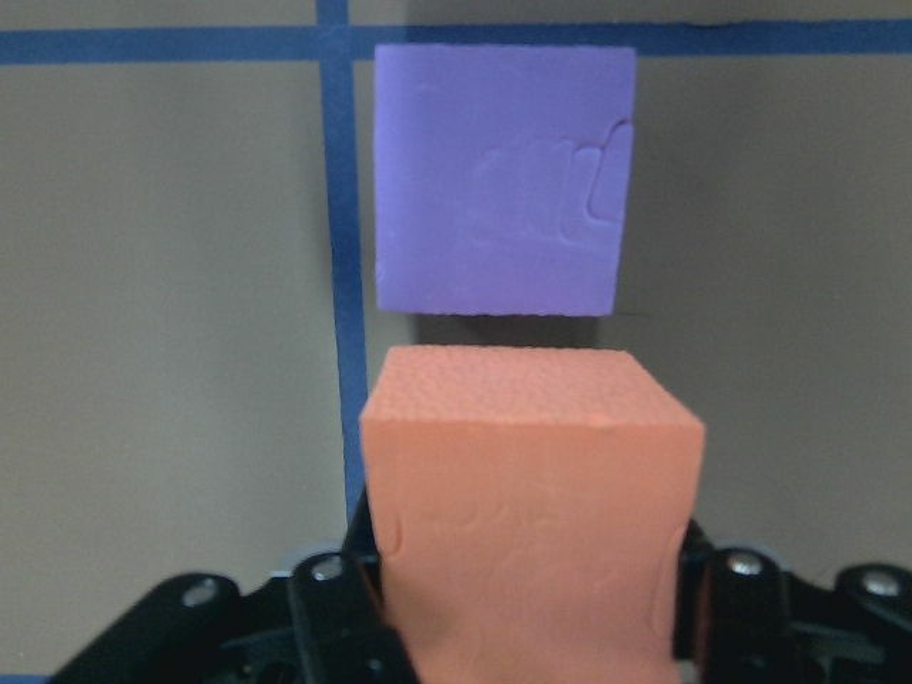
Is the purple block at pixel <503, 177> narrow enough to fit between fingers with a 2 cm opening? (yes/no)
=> no
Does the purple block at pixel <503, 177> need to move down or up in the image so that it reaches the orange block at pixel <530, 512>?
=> down
